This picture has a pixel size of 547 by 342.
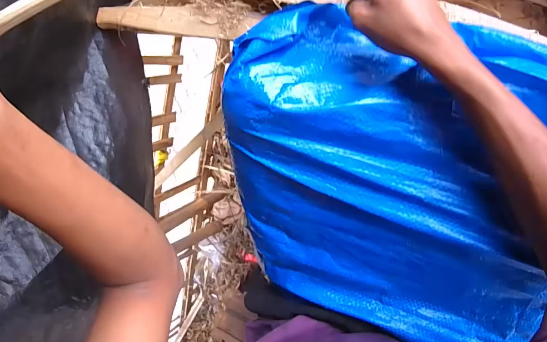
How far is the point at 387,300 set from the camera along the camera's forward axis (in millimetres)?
378

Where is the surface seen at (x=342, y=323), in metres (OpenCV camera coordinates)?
(0.093, 0.194, 0.401)

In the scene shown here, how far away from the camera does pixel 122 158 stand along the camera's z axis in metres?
0.608

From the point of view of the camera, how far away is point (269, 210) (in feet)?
1.303

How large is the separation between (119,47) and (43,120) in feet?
0.817

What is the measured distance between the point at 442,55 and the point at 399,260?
21.6 cm

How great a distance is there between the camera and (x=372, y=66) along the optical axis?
34.9 centimetres

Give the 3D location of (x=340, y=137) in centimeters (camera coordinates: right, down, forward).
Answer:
(6.3, -3.1, 31.3)

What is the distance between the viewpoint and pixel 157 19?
535mm

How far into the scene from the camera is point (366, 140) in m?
0.307

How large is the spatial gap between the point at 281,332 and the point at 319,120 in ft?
0.883

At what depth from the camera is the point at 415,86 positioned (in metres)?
0.295

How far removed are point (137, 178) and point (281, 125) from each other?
0.456 metres

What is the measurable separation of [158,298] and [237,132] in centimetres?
18.7

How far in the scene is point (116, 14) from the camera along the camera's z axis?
573 millimetres

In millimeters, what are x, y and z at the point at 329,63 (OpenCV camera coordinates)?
(61, -111, 341)

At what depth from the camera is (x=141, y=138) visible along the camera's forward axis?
27.29 inches
